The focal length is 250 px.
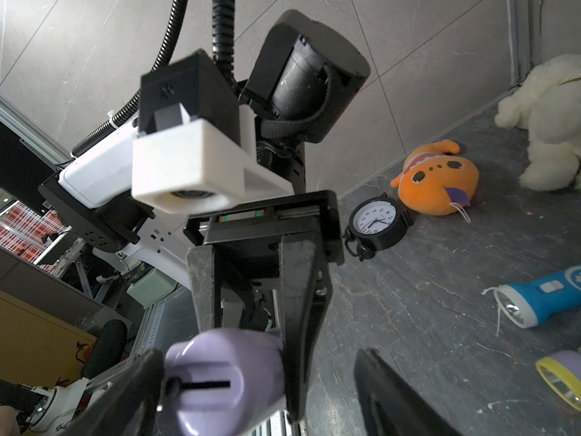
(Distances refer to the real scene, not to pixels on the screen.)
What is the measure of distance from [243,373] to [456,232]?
0.482 meters

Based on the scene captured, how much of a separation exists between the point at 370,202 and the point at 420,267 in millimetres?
161

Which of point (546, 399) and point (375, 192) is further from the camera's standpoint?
point (375, 192)

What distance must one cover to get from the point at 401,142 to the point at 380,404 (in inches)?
28.55

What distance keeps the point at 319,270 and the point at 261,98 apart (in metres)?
0.116

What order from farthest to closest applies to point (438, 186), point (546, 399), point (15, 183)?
point (15, 183)
point (438, 186)
point (546, 399)

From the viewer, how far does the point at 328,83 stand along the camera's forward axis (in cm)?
15.3

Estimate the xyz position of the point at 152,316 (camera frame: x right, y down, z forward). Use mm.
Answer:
(-503, 333, 838)

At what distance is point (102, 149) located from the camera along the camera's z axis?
247mm

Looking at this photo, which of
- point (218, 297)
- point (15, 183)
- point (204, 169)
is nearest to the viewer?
point (204, 169)

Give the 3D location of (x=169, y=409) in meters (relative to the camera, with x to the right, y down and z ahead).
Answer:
(-0.043, 0.063, 0.082)

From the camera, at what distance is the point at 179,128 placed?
0.260 feet

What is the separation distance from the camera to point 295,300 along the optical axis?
12.3cm

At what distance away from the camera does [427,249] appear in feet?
1.538

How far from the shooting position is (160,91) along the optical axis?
0.084 meters

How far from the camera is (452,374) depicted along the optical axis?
13.51 inches

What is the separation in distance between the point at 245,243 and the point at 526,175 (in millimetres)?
477

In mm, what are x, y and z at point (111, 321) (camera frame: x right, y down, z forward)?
(-928, 501, 1170)

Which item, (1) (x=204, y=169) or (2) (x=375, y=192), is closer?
(1) (x=204, y=169)

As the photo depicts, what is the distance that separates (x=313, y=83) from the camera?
0.504 ft

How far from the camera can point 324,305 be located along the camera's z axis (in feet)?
0.527

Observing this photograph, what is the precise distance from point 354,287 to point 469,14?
0.588 metres

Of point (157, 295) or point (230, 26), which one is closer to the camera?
point (230, 26)
